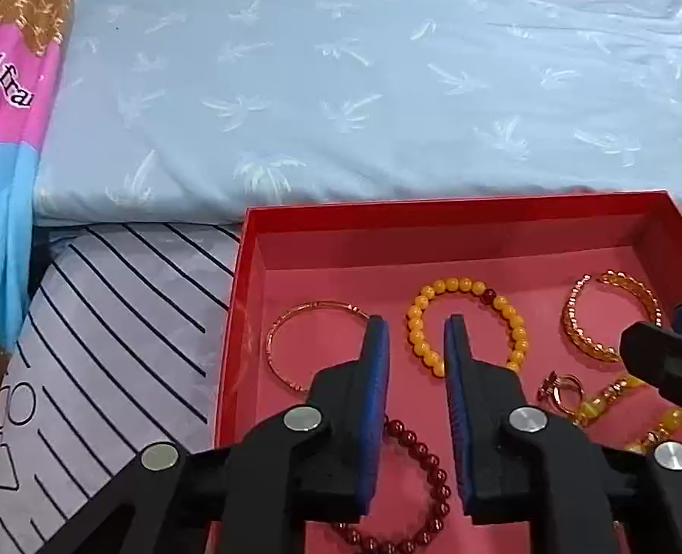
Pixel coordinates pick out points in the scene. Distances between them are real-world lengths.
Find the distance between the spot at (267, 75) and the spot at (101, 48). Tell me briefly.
approx 0.197 meters

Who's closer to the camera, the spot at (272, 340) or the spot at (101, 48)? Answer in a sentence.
The spot at (272, 340) is closer.

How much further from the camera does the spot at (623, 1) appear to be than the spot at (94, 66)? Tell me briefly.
0.104 meters more distance.

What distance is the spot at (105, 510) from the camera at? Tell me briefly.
Around 0.062 meters.

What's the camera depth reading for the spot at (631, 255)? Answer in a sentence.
The camera is 0.254 meters from the spot at (631, 255).

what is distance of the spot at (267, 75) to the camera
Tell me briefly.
Maybe 0.330 meters.

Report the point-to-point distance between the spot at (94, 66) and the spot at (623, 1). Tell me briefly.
Close to 0.627 meters.

